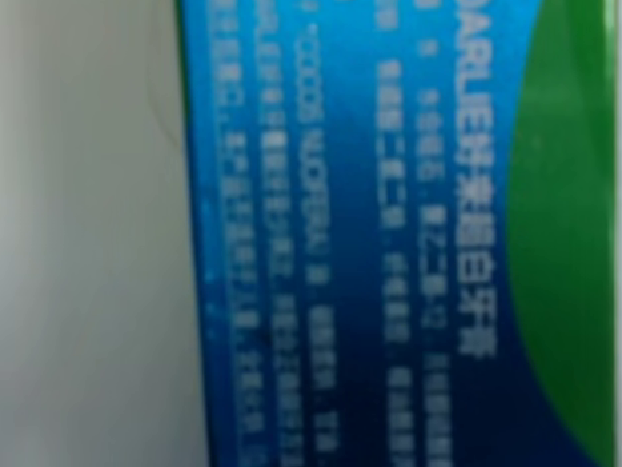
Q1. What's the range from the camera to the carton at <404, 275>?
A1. 8.2 cm.

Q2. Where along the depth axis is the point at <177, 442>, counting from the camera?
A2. 14.4 cm.

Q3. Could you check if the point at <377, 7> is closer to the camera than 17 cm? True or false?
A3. True.

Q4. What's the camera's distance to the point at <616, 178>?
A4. 8.2 cm.

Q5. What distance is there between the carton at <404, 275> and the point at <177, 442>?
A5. 7.8 cm.

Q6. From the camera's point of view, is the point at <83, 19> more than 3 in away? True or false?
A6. True.

